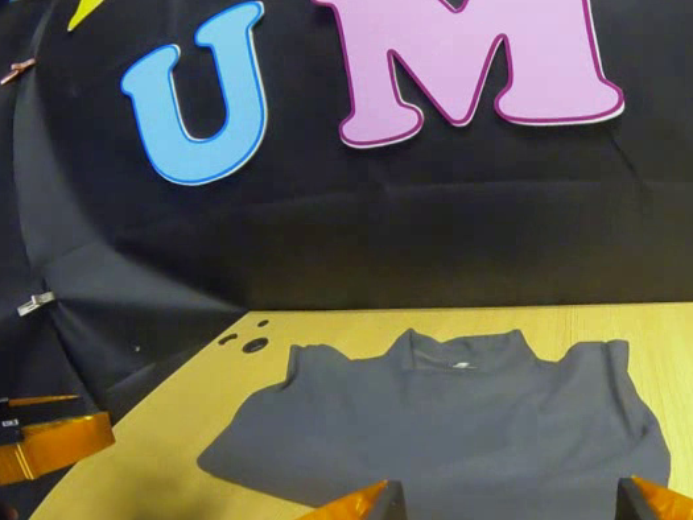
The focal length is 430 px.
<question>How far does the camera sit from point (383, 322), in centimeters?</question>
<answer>70.8 centimeters</answer>
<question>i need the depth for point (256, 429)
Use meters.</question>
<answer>0.499 meters</answer>
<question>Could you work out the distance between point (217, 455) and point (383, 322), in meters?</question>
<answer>0.372 meters</answer>
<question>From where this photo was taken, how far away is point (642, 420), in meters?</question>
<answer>0.301 meters</answer>
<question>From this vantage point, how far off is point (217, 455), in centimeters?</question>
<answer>47.0 centimeters</answer>
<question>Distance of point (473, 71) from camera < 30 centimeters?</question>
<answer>nope</answer>
